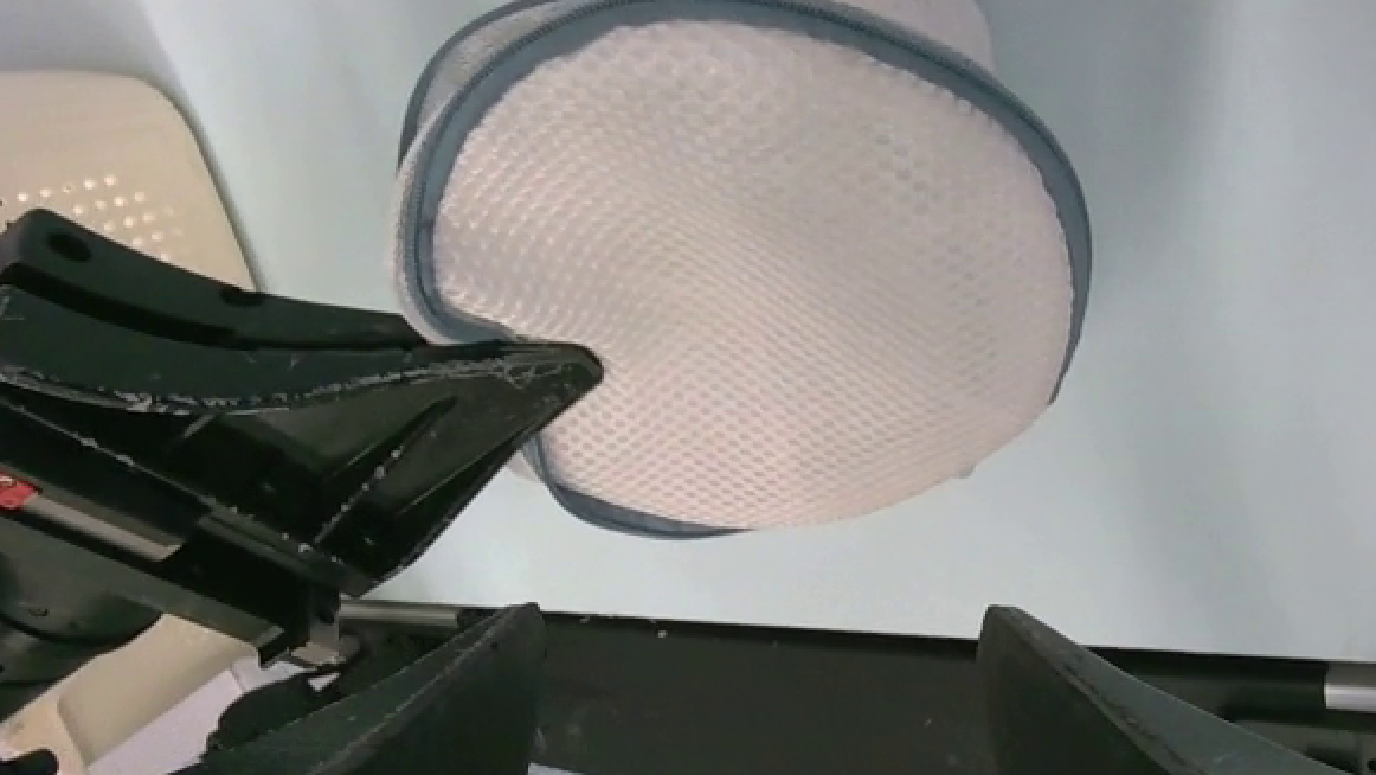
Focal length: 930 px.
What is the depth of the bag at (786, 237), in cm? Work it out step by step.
True span ≈ 15.4 cm
Edge pixels: (396, 237), (1088, 237)
Span in the image = 1088 − 396 = 692 px
Distance = focal length × true span / span in the image = 930 × 15.4 / 692 = 20.7 cm
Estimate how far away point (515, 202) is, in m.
0.198
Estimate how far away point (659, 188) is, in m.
0.195
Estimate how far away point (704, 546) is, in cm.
46.0
